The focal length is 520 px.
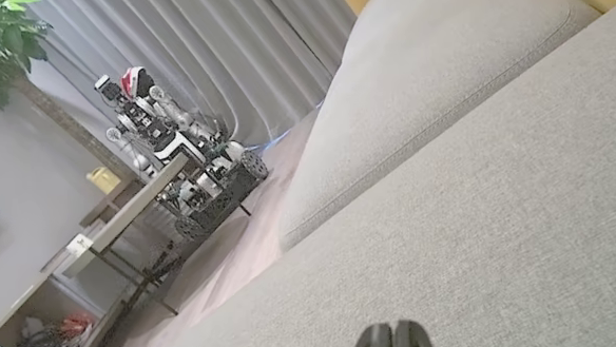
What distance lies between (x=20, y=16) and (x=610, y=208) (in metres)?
3.926

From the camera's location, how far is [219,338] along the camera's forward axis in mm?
501

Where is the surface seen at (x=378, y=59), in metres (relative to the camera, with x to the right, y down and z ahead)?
(0.149, -0.233, 1.119)

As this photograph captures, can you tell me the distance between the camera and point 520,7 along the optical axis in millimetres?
747

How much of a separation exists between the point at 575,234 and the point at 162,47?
13.527ft

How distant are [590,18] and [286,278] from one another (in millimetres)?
504

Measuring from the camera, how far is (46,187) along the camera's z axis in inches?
136.19

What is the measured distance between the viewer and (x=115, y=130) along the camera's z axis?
3.198 m

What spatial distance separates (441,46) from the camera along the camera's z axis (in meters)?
0.827

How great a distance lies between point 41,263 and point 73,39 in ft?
5.892

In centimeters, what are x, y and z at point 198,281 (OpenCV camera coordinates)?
(-51.3, 51.8, 253.7)

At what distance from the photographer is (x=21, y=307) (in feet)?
8.889

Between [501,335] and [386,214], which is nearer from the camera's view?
[501,335]

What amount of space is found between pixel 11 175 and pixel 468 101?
10.785ft

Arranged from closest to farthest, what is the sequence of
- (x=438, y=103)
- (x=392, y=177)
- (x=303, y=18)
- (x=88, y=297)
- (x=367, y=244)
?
(x=367, y=244) → (x=392, y=177) → (x=438, y=103) → (x=88, y=297) → (x=303, y=18)

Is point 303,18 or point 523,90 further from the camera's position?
point 303,18

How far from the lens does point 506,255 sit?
0.265m

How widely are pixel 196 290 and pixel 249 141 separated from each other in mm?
2036

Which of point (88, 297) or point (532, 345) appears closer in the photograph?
point (532, 345)

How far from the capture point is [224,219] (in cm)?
304.8

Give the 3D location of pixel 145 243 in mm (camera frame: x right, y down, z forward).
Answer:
(-1066, 475, 3614)

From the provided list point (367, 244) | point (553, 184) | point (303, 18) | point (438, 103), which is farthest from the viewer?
point (303, 18)

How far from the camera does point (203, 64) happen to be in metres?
4.114
